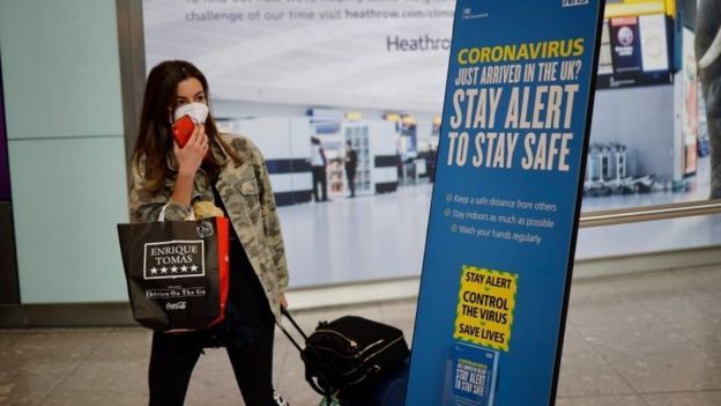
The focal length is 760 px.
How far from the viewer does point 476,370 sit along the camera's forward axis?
2150 millimetres

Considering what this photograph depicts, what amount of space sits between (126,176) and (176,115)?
2510mm

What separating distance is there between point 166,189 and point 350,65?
282 centimetres

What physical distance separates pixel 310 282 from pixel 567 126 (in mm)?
3181

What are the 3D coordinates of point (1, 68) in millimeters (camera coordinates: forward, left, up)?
(4461, 2102, 785)

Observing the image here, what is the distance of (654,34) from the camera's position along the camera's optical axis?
5.34 meters

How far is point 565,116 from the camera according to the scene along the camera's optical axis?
2.00 metres

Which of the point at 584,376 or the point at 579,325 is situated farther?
the point at 579,325

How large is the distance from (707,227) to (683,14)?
1556 mm

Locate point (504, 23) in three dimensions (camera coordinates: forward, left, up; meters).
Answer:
(2.17, -0.41, 0.51)

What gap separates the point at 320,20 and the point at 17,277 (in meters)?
2.43

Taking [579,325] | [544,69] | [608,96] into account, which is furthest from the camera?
[608,96]

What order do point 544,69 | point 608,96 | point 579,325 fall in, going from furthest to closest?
point 608,96 > point 579,325 > point 544,69

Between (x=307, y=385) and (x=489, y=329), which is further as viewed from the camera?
(x=307, y=385)

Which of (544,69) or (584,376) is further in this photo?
(584,376)

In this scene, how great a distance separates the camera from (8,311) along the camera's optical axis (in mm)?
4688

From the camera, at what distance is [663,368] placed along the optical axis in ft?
11.7

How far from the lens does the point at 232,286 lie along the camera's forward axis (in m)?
2.24

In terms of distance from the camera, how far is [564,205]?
1989 millimetres

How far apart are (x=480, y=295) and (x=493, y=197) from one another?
0.29m

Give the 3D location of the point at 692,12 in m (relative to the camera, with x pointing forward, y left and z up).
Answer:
(5.38, -2.35, 1.35)

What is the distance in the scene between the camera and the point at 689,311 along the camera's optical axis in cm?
446

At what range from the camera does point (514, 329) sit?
6.84ft
